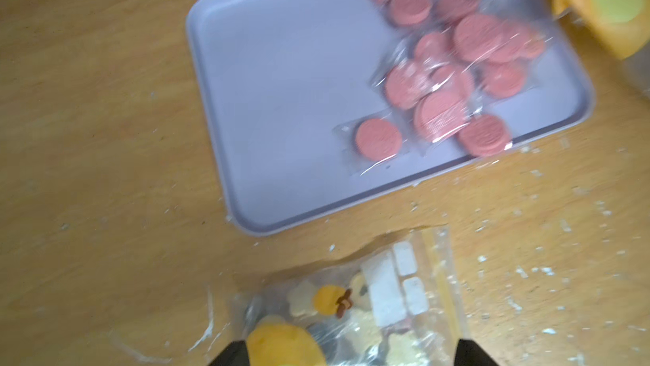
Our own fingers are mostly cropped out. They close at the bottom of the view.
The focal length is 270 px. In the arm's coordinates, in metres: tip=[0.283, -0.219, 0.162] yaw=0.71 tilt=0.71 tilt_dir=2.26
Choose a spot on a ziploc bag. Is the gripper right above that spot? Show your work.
Ziploc bag: at (353, 332)
Spot straight below the gripper: (343, 310)
Offset right in the picture: about 0.008 m
Offset up in the picture: about -0.015 m
Picture right, in the arm's axes = (cos(yaw), sin(yaw)) = (cos(0.71), sin(0.71)) = (0.758, 0.652)
Picture up, in the arm's axes = (-sin(yaw), cos(yaw)) = (-0.652, 0.758)
Move = offset right * picture right + offset up * picture up = 0.008 * (0.758, 0.652) + (-0.015) * (-0.652, 0.758) = (0.016, -0.006) m
New position = tip + move = (0.283, -0.219) + (0.016, -0.006) = (0.299, -0.225) m
Length of the move = sqrt(0.016^2 + (-0.006)^2) = 0.017 m
Lined up (within 0.02 m)? 0.017 < 0.02, so yes
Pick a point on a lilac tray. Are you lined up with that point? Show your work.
Lilac tray: at (290, 36)
Spot straight below the gripper: (343, 310)
Offset right in the picture: about -0.059 m
Offset up in the picture: about 0.266 m
Picture right, in the arm's axes = (cos(yaw), sin(yaw)) = (cos(0.71), sin(0.71)) = (0.758, 0.652)
Picture up, in the arm's axes = (-sin(yaw), cos(yaw)) = (-0.652, 0.758)
Move = offset right * picture right + offset up * picture up = -0.059 * (0.758, 0.652) + 0.266 * (-0.652, 0.758) = (-0.218, 0.163) m
New position = tip + move = (0.283, -0.219) + (-0.218, 0.163) = (0.065, -0.056) m
Length of the move = sqrt((-0.218)^2 + 0.163^2) = 0.272 m
Lined up (within 0.02 m)? 0.272 >= 0.02, so no
